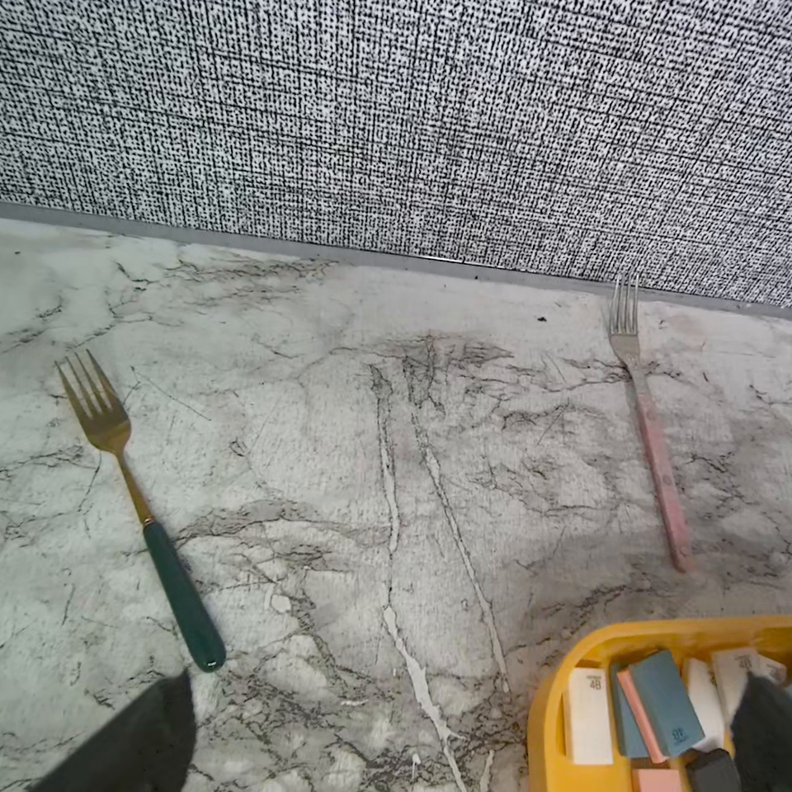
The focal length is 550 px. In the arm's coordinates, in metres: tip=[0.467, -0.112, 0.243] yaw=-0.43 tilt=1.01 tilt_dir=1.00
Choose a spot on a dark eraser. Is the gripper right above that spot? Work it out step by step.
Dark eraser: pixel (711, 774)
Spot straight below the gripper: (356, 719)
Offset right in the picture ≈ 0.034 m
Offset up in the picture ≈ -0.010 m
Picture right, in the arm's axes = (cos(yaw), sin(yaw)) = (cos(-0.43), sin(-0.43)) = (0.909, -0.417)
Picture up, in the arm's axes = (-sin(yaw), cos(yaw)) = (0.417, 0.909)
Move = offset right * picture right + offset up * picture up = 0.034 * (0.909, -0.417) + (-0.010) * (0.417, 0.909) = (0.027, -0.023) m
New position = tip + move = (0.467, -0.112) + (0.027, -0.023) = (0.494, -0.135) m
Length of the move = sqrt(0.027^2 + (-0.023)^2) = 0.035 m
Lined up (within 0.02 m)? 0.035 >= 0.02, so no
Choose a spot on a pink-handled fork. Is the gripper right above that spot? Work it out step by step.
Pink-handled fork: pixel (624, 303)
Spot straight below the gripper: (356, 719)
Offset right in the picture ≈ 0.191 m
Offset up in the picture ≈ 0.275 m
Picture right, in the arm's axes = (cos(yaw), sin(yaw)) = (cos(-0.43), sin(-0.43)) = (0.909, -0.417)
Picture up, in the arm's axes = (-sin(yaw), cos(yaw)) = (0.417, 0.909)
Move = offset right * picture right + offset up * picture up = 0.191 * (0.909, -0.417) + 0.275 * (0.417, 0.909) = (0.288, 0.170) m
New position = tip + move = (0.467, -0.112) + (0.288, 0.170) = (0.755, 0.058) m
Length of the move = sqrt(0.288^2 + 0.170^2) = 0.334 m
Lined up (within 0.02 m)? 0.334 >= 0.02, so no
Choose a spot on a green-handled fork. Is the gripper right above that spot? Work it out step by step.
Green-handled fork: pixel (101, 412)
Spot straight below the gripper: (356, 719)
Offset right in the picture ≈ -0.164 m
Offset up in the picture ≈ 0.148 m
Picture right, in the arm's axes = (cos(yaw), sin(yaw)) = (cos(-0.43), sin(-0.43)) = (0.909, -0.417)
Picture up, in the arm's axes = (-sin(yaw), cos(yaw)) = (0.417, 0.909)
Move = offset right * picture right + offset up * picture up = -0.164 * (0.909, -0.417) + 0.148 * (0.417, 0.909) = (-0.087, 0.203) m
New position = tip + move = (0.467, -0.112) + (-0.087, 0.203) = (0.380, 0.091) m
Length of the move = sqrt((-0.087)^2 + 0.203^2) = 0.221 m
Lined up (within 0.02 m)? 0.221 >= 0.02, so no
